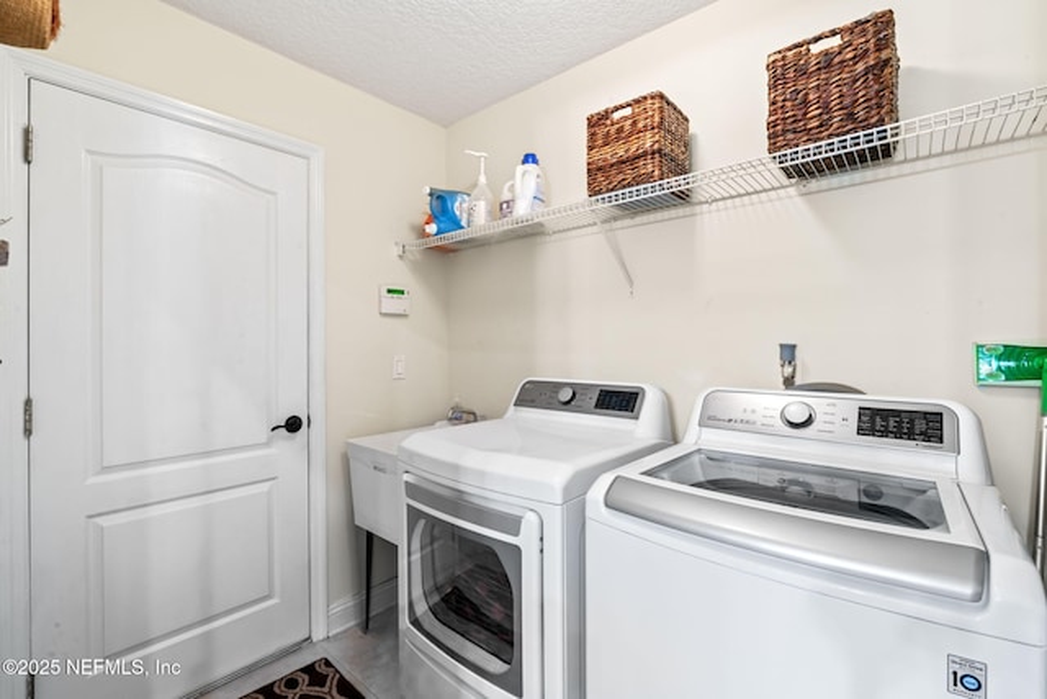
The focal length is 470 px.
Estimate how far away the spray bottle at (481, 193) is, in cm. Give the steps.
Endpoints: (478, 151), (481, 226)
Real size ~ 34.7 cm
Apparent size = sqrt((481 - 478)**2 + (226 - 151)**2) = 75 px
Distance from the camera = focal length * real size / apparent size = 470 * 34.7 / 75 = 217.5 cm
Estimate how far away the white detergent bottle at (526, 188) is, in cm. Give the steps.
Endpoints: (528, 152), (528, 214)
Real size ~ 25.6 cm
Apparent size = 214 - 152 = 62 px
Distance from the camera = focal length * real size / apparent size = 470 * 25.6 / 62 = 194.1 cm
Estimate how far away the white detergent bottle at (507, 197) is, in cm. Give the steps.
Endpoints: (508, 181), (505, 218)
Real size ~ 16.7 cm
Apparent size = sqrt((508 - 505)**2 + (218 - 181)**2) = 37 px
Distance from the camera = focal length * real size / apparent size = 470 * 16.7 / 37 = 212.1 cm
